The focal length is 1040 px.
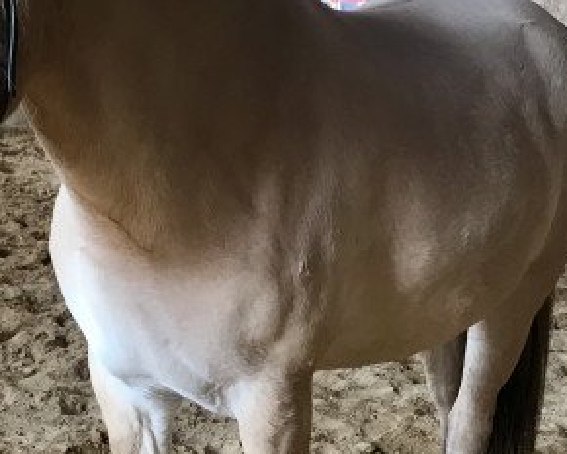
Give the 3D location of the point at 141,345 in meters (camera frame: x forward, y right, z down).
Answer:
(1.63, -0.22, 0.19)

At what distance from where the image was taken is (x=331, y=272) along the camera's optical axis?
5.51 ft

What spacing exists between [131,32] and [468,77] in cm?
85

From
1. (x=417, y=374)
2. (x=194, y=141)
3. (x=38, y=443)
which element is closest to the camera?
(x=194, y=141)

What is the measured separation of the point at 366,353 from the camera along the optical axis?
1.94 m

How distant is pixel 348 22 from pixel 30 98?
0.71 metres

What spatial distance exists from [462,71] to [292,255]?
26.2 inches

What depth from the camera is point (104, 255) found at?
1599mm

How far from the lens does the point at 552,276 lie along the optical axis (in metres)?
2.48

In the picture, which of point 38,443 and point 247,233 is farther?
point 38,443

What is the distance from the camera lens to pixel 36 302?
13.4 ft

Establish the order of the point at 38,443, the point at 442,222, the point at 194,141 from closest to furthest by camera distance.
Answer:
the point at 194,141, the point at 442,222, the point at 38,443

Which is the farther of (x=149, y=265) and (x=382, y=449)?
(x=382, y=449)

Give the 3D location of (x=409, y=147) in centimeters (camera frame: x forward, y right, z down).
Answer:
(183, 21, -14)

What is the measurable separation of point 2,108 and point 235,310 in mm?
473

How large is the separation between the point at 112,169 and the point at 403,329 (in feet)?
2.33

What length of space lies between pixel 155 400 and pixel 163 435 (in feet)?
0.30

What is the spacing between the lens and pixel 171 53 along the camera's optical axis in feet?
4.94

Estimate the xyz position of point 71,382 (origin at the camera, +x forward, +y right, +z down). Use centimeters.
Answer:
(340, -70, 52)

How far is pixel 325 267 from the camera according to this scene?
167 cm

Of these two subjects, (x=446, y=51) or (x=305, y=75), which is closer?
(x=305, y=75)

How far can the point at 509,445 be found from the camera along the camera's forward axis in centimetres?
273

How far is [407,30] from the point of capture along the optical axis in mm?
2095
